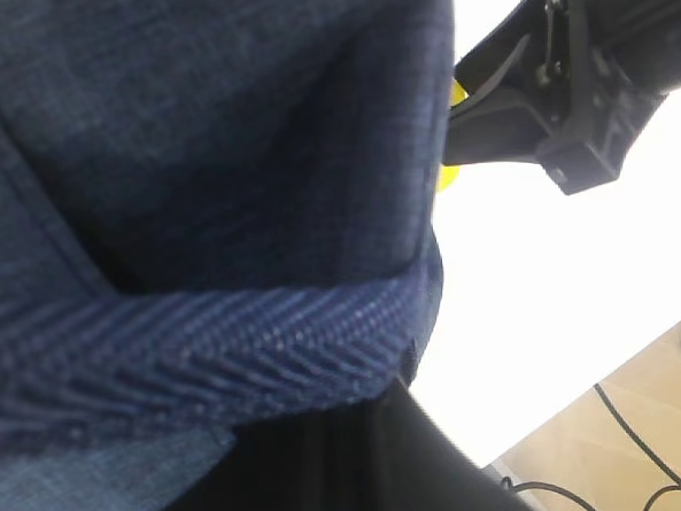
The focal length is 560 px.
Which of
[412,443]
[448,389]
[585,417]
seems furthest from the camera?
[585,417]

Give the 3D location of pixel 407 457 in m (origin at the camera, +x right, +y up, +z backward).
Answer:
(0.009, -0.027, -0.077)

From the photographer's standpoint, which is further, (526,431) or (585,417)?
(585,417)

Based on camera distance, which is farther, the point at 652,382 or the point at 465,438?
the point at 652,382

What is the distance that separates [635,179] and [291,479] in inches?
15.75

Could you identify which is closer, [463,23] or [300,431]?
[300,431]

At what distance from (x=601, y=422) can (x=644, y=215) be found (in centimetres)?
112.4

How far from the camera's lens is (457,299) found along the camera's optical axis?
34.7cm

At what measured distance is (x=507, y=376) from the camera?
1.187ft

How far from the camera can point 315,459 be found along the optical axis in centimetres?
7.6

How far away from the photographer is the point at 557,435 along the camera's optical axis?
1.319 meters

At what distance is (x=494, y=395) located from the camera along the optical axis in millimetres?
358

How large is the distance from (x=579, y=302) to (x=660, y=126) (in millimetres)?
144

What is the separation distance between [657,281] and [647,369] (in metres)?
1.184

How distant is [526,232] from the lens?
0.367 m

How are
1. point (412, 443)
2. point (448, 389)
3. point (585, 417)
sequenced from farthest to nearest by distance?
point (585, 417), point (448, 389), point (412, 443)

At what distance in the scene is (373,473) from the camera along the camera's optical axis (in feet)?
0.240

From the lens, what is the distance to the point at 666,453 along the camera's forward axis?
1462 millimetres

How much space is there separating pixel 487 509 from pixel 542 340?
329mm

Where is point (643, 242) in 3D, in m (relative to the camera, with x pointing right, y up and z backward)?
(0.213, 0.009, -0.404)

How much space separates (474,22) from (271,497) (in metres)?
0.343

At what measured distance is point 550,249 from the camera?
0.374 meters

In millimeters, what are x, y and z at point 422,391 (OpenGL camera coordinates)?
(48, -80, -338)
